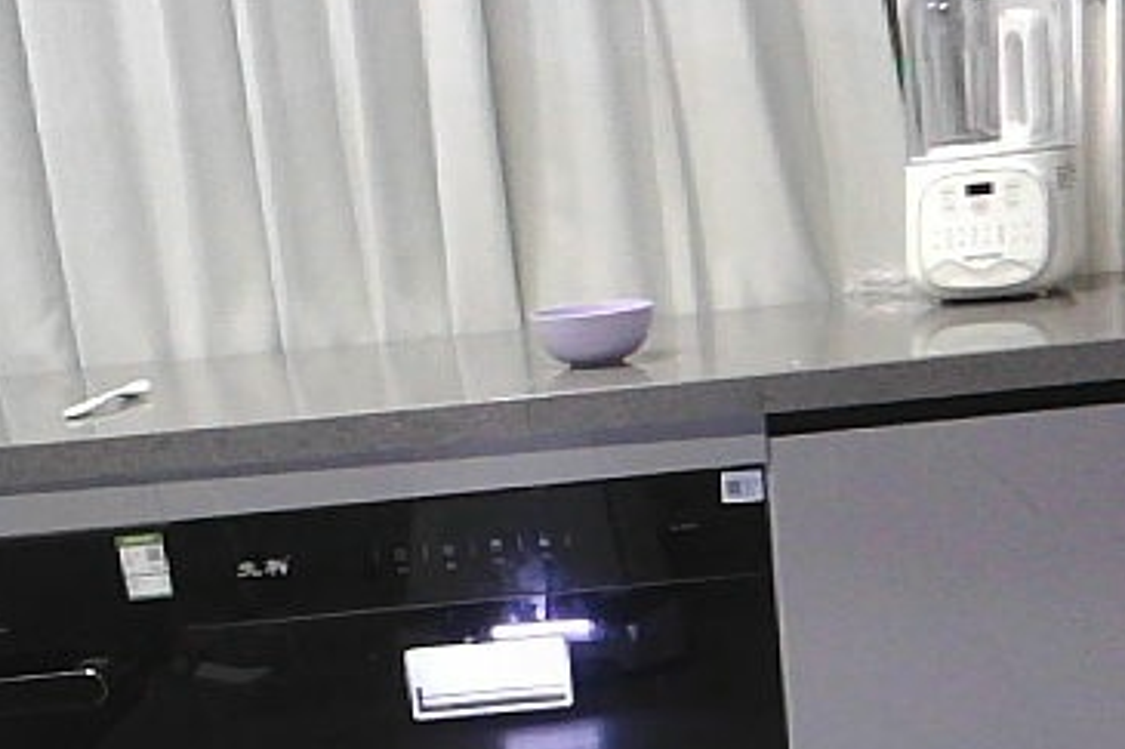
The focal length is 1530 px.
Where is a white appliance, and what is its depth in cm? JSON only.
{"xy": [1021, 201], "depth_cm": 170.7}
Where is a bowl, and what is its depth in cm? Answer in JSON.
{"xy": [590, 334], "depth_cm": 158.6}
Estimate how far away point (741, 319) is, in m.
1.88
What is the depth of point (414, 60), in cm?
188.8
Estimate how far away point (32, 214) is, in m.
1.98
